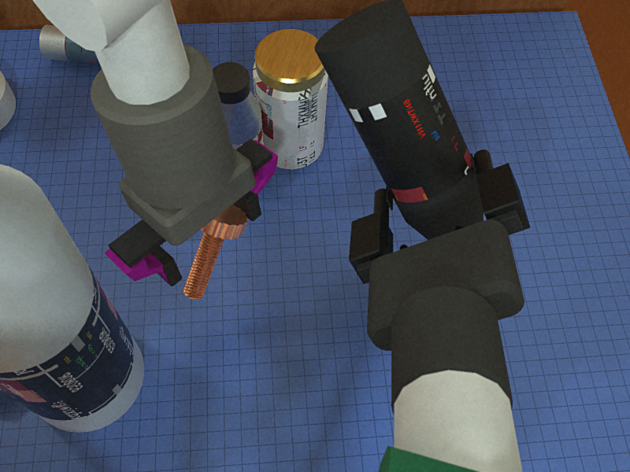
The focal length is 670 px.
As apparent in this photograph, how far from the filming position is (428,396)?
0.910ft

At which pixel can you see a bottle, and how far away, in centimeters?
(402, 117), 40.9 centimeters

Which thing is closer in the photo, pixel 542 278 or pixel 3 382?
pixel 3 382

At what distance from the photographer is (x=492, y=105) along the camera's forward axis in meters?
0.671

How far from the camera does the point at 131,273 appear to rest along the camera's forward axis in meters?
0.429

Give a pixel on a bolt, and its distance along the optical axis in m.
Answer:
[210,248], 0.491 m

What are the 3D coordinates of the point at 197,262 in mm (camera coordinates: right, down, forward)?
(-87, 20, 498)

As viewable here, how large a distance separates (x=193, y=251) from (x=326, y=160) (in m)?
0.152

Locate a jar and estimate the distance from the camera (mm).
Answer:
(290, 96), 533 mm

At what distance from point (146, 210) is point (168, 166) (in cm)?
5.0

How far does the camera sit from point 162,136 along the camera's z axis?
359 millimetres

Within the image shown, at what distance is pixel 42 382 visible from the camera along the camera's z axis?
0.398m

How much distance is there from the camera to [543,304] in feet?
1.874

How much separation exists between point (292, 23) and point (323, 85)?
0.204 metres

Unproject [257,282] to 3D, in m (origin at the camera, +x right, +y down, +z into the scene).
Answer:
(-0.049, 0.039, 0.573)

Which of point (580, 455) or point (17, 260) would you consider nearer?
point (17, 260)

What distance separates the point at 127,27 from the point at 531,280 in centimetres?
40.8

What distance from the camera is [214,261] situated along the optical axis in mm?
502

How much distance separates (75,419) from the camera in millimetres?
476

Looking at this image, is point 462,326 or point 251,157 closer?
point 462,326
